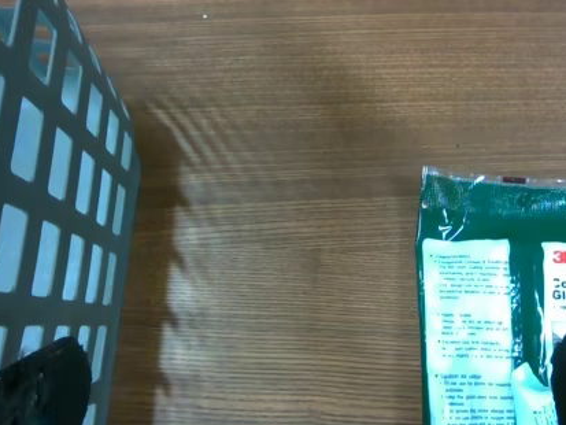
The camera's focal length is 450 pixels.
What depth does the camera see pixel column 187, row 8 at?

33.9 centimeters.

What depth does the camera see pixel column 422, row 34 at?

31.6 centimeters.

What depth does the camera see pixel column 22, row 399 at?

7.5 centimeters.

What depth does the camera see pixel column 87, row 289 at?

20.8 centimeters.

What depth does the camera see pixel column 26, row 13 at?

15.8 centimeters.

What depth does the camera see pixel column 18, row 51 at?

15.4 centimeters.

